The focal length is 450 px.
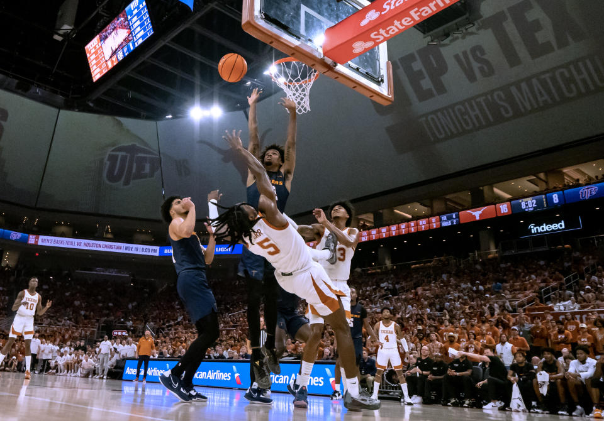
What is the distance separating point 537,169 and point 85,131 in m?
21.9

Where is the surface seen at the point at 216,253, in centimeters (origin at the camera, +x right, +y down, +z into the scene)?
(-535, 270, 2822)

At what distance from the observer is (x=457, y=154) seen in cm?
1858

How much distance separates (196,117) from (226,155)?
2.35 meters

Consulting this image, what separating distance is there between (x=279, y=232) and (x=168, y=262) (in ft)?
95.2

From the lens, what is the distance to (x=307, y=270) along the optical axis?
3.66m

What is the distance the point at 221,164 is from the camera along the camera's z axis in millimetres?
23672

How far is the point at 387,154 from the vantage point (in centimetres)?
1962

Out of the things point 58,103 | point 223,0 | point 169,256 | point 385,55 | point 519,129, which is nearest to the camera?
point 385,55

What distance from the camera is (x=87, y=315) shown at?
25953 millimetres

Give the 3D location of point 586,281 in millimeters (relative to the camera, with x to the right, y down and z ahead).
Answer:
(9477, 2356, 14969)

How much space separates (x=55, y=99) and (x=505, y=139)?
2100 cm

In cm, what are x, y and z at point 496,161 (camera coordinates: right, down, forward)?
(794, -200, 1841)

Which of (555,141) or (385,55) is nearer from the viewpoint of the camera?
(385,55)

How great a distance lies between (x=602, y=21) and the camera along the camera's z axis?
12797 millimetres

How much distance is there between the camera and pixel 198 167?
24.2 meters

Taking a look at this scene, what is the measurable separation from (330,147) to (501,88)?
733 centimetres

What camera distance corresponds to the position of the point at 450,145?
18.2 metres

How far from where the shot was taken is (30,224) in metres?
27.8

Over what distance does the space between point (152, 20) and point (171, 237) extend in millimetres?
13090

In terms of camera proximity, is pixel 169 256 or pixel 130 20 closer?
pixel 130 20

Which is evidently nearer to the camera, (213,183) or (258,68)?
(258,68)

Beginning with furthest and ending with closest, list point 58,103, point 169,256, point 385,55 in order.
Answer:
point 169,256
point 58,103
point 385,55
